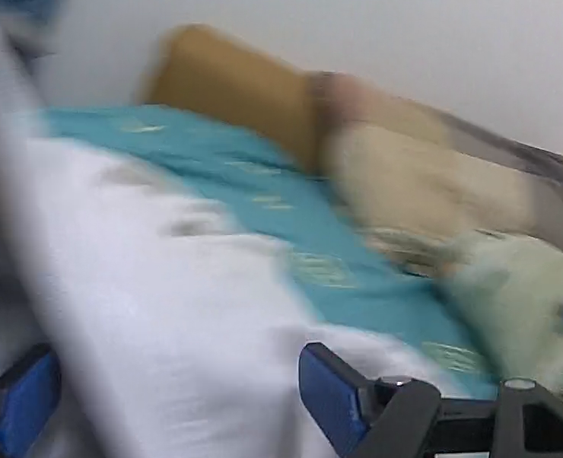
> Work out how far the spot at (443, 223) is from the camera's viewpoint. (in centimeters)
Its depth is about 94.2 centimeters.
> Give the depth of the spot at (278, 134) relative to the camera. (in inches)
Roughly 43.7 inches from the viewpoint.
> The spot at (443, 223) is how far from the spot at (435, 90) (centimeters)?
I'd say 41.7 centimeters.
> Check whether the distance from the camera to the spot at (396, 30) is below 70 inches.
Yes.
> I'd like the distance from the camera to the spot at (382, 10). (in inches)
The spot at (382, 10) sits about 47.0 inches away.
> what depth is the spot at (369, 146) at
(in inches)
37.9 inches.
